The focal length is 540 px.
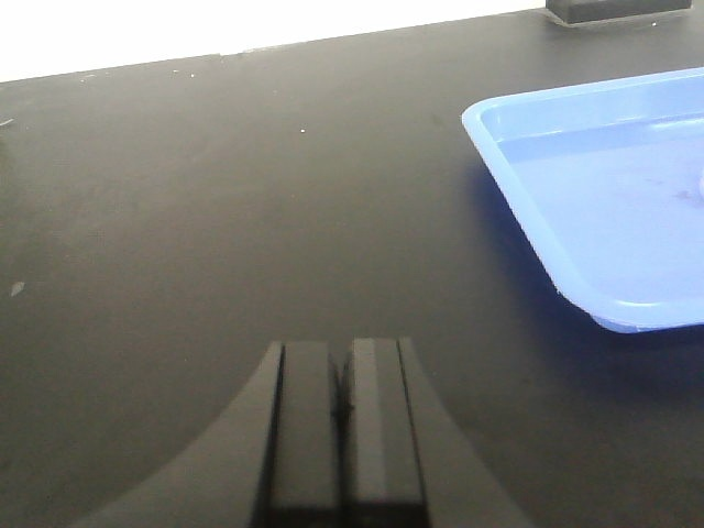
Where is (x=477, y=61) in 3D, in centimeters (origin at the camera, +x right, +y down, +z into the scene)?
(15.2, -20.0, 60.6)

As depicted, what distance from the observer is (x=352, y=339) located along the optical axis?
0.947ft

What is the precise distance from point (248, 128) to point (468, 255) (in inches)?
11.55

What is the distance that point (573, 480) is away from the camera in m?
0.214

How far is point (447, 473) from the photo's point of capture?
0.240 feet

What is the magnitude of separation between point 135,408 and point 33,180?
32.3 centimetres

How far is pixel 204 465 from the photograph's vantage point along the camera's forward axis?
73mm

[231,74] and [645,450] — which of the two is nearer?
[645,450]

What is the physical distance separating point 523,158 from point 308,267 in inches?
7.49

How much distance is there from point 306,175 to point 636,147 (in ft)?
0.819

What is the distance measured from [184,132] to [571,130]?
0.360m

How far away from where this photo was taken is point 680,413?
23.0 cm

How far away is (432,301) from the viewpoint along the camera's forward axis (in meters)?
0.304

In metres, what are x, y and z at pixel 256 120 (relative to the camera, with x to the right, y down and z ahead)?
(-0.085, -0.122, 0.552)

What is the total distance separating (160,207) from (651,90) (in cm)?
39.7

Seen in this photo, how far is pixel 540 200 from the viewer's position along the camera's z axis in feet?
1.203

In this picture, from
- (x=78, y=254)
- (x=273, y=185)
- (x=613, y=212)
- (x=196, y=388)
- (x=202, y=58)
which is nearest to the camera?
(x=196, y=388)

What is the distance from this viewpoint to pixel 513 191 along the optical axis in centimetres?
33.0

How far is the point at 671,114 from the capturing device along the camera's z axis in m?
0.436

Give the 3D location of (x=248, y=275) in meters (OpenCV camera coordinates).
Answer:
(-0.059, 0.022, 0.346)

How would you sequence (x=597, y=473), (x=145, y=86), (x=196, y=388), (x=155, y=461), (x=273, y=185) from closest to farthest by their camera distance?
(x=597, y=473) < (x=155, y=461) < (x=196, y=388) < (x=273, y=185) < (x=145, y=86)

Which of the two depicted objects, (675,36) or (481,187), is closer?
(481,187)

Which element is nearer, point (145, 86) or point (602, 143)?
point (602, 143)
